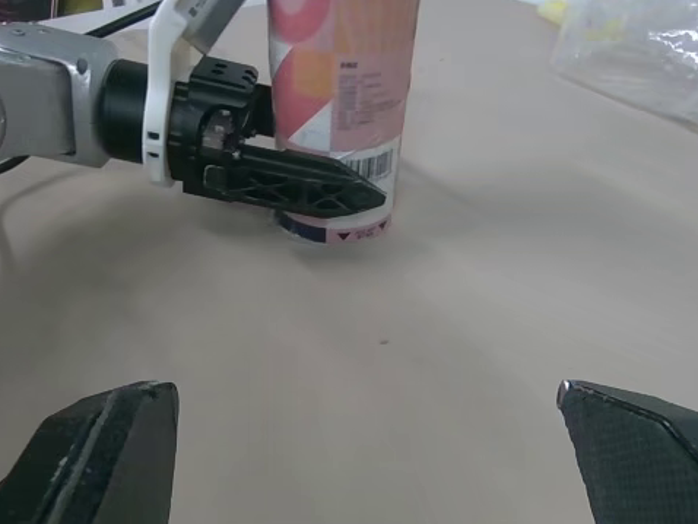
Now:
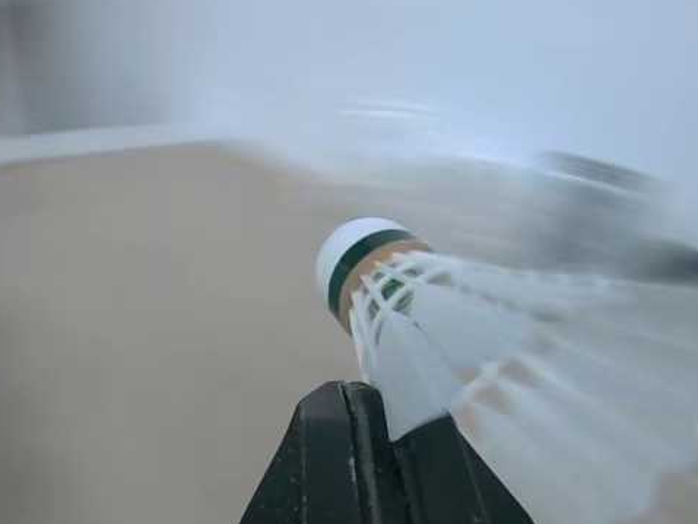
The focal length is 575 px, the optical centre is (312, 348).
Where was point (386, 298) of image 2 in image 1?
moved
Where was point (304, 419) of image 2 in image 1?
on the gripper
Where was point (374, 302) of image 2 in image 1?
moved
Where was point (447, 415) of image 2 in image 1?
on the gripper
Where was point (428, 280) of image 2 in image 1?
moved
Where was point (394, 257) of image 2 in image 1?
moved
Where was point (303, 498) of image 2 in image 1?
on the gripper
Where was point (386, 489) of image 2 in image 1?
on the gripper
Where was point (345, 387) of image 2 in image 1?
on the gripper
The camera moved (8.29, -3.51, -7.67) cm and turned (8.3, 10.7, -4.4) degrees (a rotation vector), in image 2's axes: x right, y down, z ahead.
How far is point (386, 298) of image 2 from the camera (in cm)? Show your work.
Same point in image 1: it moved, so can't triangulate
Depth ≈ 9.8 cm
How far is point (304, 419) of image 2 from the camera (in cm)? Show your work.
Same point in image 1: it moves with the camera, so can't triangulate
Depth ≈ 7.4 cm
